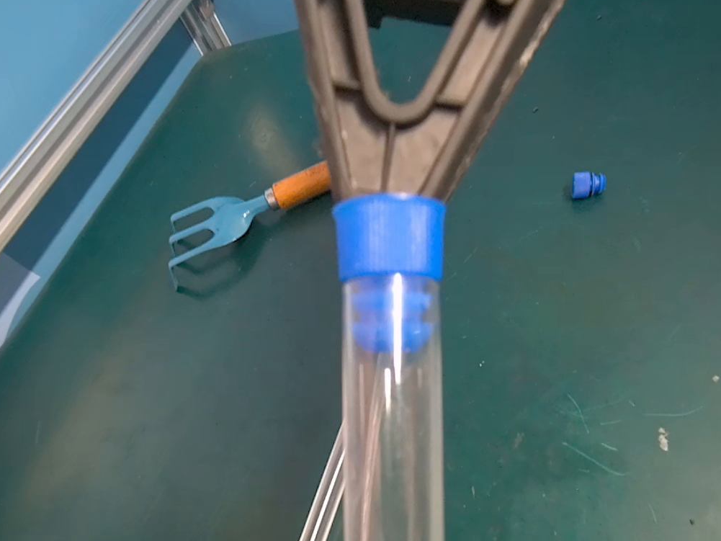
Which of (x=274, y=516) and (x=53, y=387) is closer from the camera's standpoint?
(x=274, y=516)

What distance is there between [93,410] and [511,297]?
324 mm

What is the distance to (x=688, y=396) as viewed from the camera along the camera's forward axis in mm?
230

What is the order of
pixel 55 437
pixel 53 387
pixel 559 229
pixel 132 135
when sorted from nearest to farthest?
pixel 559 229, pixel 55 437, pixel 53 387, pixel 132 135

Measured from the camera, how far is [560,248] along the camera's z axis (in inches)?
12.44

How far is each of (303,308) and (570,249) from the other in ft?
0.62

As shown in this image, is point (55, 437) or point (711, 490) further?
point (55, 437)

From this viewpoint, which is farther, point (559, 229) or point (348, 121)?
point (559, 229)

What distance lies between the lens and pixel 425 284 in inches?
2.76

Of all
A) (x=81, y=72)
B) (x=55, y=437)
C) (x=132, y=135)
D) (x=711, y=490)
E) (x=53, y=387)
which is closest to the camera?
(x=711, y=490)

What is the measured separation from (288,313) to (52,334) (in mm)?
246

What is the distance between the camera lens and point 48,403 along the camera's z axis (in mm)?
403

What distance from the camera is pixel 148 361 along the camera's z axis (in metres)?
0.39

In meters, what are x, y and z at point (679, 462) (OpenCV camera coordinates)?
(0.154, 0.086, 0.212)

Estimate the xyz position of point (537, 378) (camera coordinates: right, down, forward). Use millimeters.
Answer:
(102, 59, 265)

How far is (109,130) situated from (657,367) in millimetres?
596

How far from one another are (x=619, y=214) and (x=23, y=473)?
1.518 ft

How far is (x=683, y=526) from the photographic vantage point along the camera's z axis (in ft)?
0.64

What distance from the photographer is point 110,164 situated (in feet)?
1.97

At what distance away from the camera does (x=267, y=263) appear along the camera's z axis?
16.21 inches

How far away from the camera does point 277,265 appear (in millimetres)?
406

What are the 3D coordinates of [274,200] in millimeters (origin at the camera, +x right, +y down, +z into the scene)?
(-72, -51, 435)

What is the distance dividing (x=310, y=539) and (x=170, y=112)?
548 millimetres
